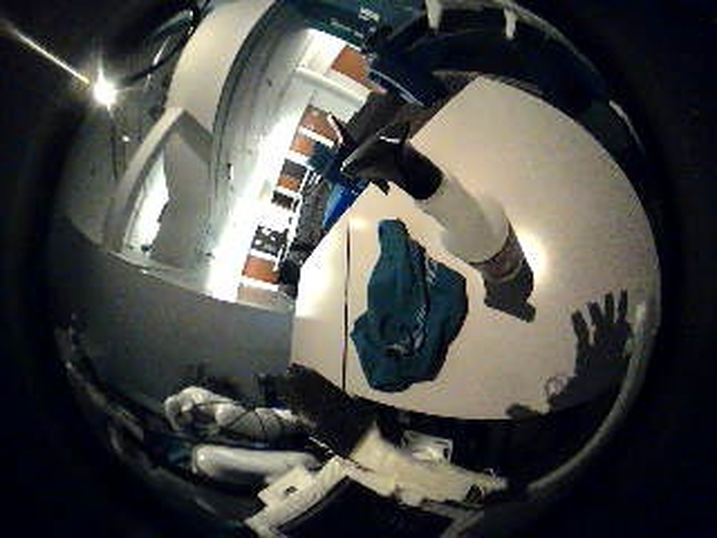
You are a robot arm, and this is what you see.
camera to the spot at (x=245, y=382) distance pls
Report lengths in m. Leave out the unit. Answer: 1.65
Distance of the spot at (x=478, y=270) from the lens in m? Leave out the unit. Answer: 0.20
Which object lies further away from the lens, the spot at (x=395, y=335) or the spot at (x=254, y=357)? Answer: spot at (x=254, y=357)
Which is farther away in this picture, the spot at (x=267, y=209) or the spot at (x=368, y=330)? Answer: spot at (x=267, y=209)
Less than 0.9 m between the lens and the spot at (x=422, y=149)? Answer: Yes.
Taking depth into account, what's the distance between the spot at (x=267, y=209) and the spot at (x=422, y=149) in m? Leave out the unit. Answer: 6.02
